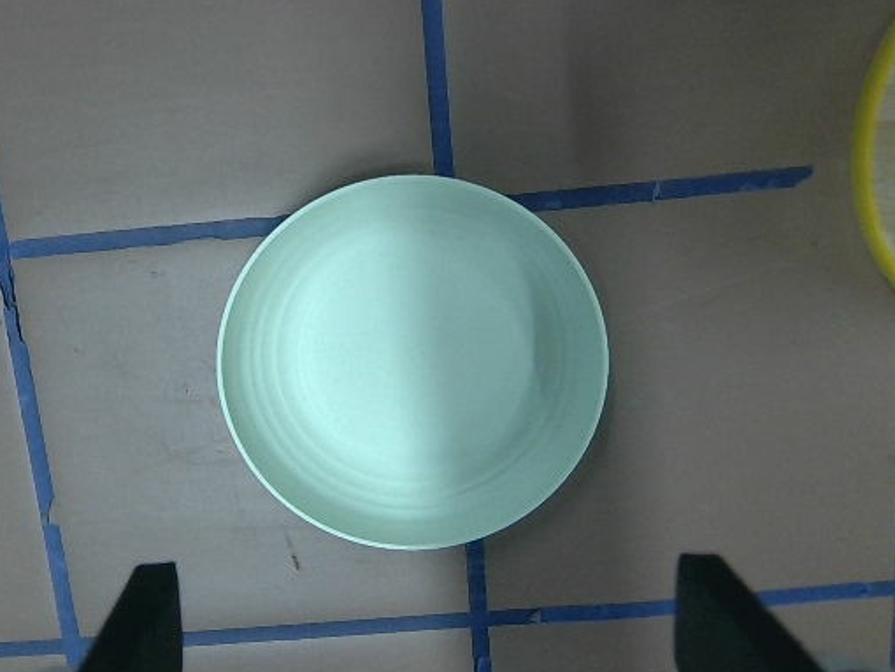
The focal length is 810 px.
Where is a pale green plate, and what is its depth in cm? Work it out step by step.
Location: (415, 344)
Edge pixels: (218, 362), (606, 362)
Span in pixels = 606 − 218 = 388 px
Physical span ≈ 19.9 cm
Depth = focal length × physical span / span in pixels = 810 × 19.9 / 388 = 41.5 cm
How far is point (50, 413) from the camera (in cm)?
45.7
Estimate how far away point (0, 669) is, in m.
0.49
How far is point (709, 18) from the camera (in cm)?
40.3
